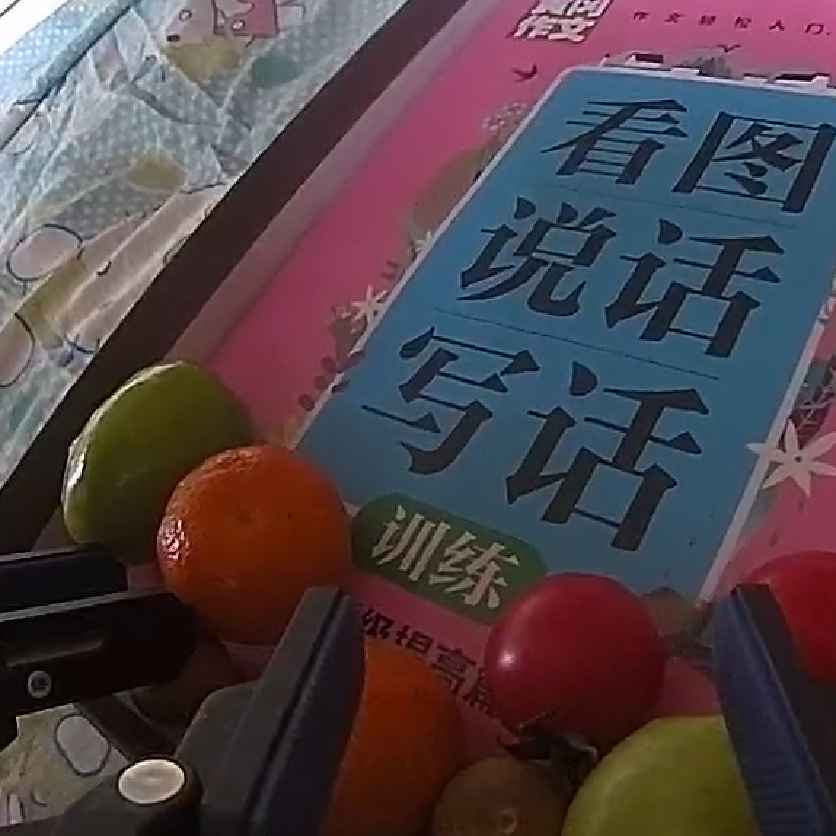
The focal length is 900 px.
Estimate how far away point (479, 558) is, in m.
0.186
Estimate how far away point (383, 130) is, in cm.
29.2
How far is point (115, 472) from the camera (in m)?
0.186
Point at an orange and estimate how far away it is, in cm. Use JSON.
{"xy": [251, 530], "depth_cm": 17.0}
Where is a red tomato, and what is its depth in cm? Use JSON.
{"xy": [574, 656], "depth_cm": 14.3}
